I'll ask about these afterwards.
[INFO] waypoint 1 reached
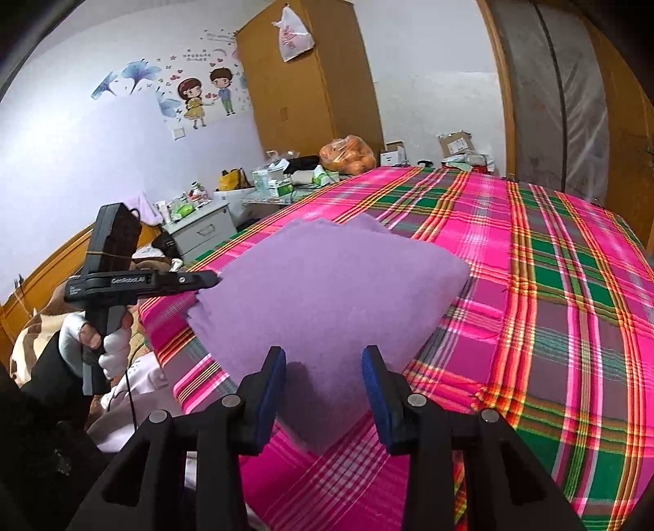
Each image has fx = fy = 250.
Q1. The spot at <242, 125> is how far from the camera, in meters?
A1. About 1.64 m.

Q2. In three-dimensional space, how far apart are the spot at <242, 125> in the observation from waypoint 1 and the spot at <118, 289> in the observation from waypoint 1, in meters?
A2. About 2.03 m.

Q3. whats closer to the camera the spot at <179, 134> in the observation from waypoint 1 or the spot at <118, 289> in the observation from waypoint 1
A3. The spot at <118, 289> in the observation from waypoint 1.

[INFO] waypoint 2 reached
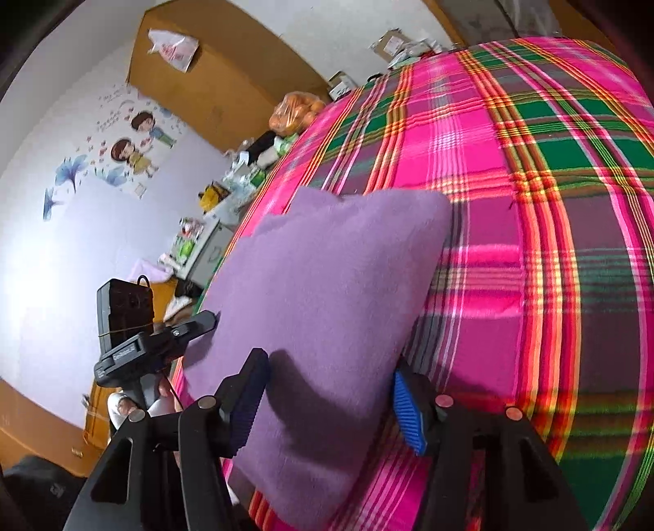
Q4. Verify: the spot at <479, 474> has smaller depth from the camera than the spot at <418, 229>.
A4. Yes.

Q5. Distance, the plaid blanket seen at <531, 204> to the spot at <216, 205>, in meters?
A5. About 1.73 m.

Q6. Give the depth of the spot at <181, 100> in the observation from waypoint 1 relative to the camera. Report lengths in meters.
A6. About 1.21 m.

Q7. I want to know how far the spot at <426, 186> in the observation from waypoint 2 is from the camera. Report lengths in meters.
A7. About 0.17 m.

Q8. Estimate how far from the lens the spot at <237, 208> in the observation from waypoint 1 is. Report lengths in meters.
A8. About 1.59 m.

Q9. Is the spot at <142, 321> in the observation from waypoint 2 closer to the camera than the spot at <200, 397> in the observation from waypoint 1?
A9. No.

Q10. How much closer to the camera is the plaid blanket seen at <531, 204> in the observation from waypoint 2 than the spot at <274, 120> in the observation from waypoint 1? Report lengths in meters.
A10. 1.45 m.

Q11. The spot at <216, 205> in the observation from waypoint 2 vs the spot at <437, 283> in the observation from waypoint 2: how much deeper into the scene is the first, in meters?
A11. About 1.40 m.

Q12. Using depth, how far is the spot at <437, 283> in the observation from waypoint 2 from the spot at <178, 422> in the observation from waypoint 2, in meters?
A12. About 0.14 m.

